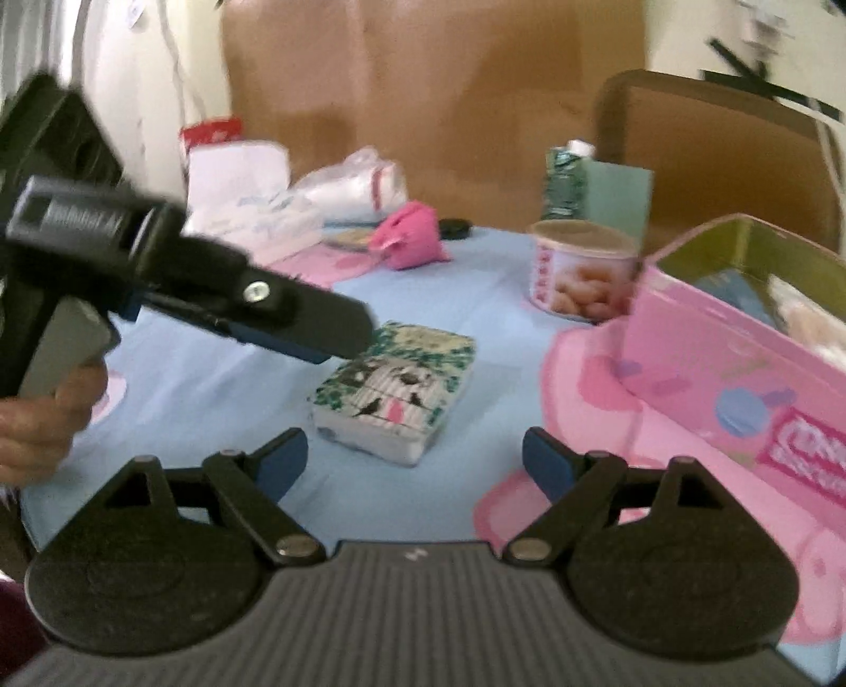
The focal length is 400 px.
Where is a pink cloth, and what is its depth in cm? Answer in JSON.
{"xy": [406, 237], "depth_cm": 33.1}
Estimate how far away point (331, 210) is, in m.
0.499
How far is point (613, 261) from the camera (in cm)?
23.7
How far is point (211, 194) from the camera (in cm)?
34.0
